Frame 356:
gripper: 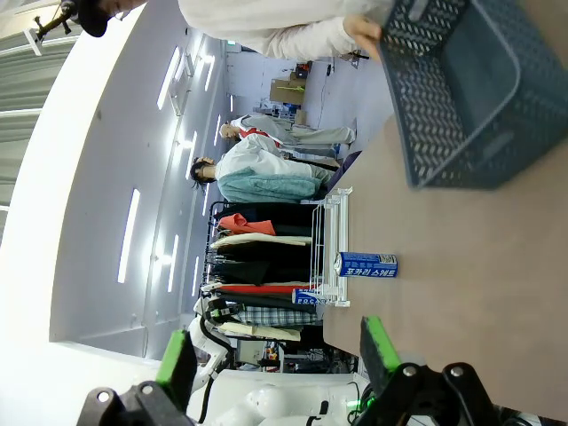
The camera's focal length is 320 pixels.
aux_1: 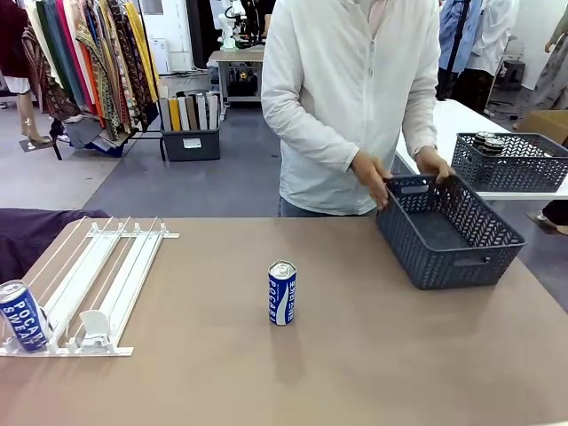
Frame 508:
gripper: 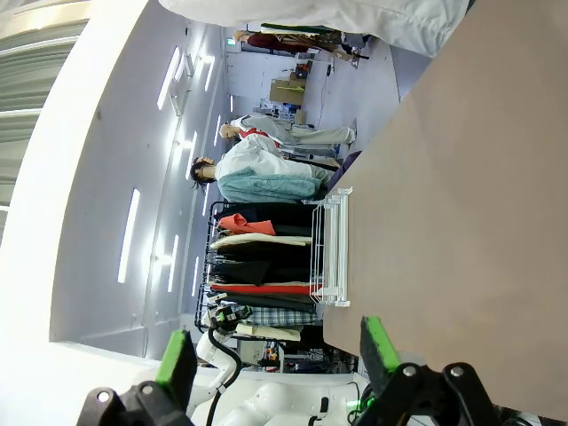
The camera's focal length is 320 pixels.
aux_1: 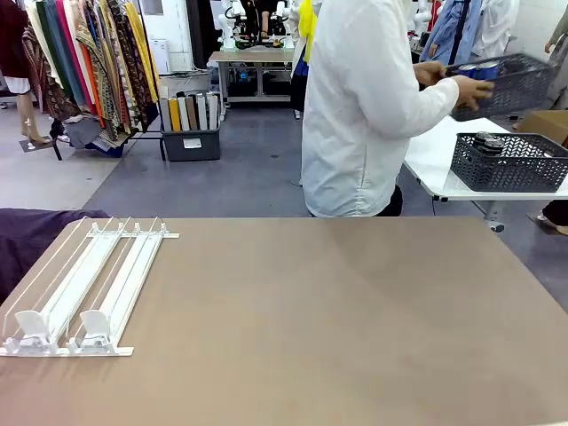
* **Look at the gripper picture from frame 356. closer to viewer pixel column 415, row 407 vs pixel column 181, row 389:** pixel column 415, row 407
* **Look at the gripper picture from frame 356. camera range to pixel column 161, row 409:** 7.8 cm
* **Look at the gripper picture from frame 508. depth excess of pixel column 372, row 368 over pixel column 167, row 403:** 2.8 cm
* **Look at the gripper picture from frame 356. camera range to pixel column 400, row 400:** 8.4 cm
